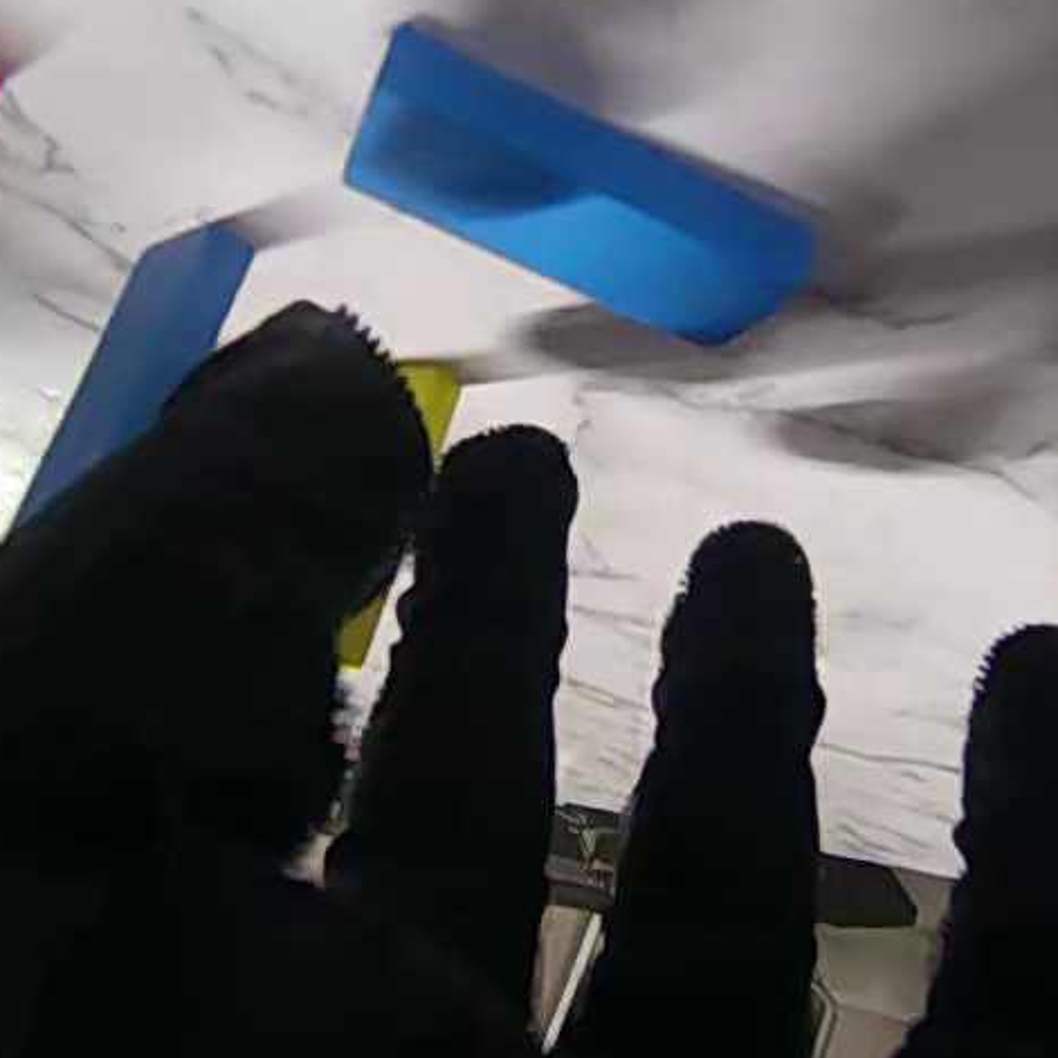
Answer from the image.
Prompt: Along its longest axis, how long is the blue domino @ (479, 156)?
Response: 4.3cm

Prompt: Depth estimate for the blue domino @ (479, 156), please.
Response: 11.4cm

